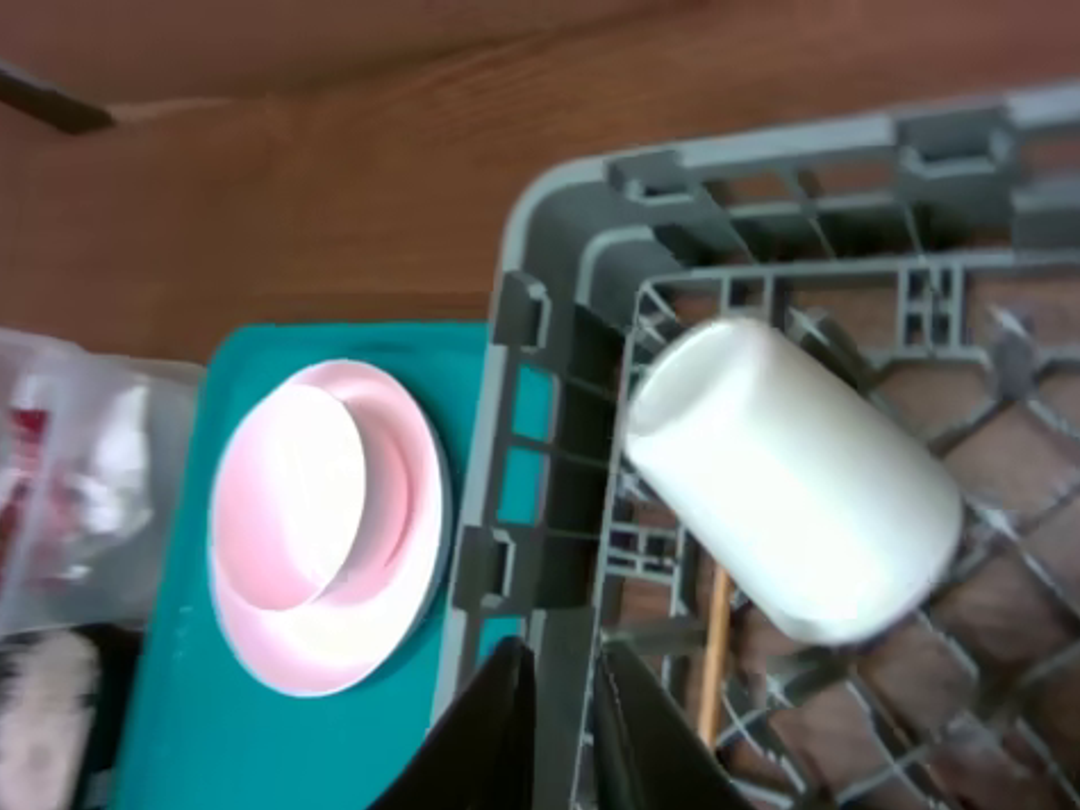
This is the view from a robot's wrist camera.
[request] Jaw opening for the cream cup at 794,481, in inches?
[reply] 2.4 inches
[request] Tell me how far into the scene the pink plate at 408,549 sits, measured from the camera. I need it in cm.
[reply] 38.0 centimeters
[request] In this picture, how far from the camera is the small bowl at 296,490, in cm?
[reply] 43.9 centimeters
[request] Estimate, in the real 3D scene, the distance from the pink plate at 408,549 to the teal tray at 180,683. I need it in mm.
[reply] 224 millimeters
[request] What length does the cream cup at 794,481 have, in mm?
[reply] 99 millimeters
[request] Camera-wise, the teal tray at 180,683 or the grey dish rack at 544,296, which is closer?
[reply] the grey dish rack
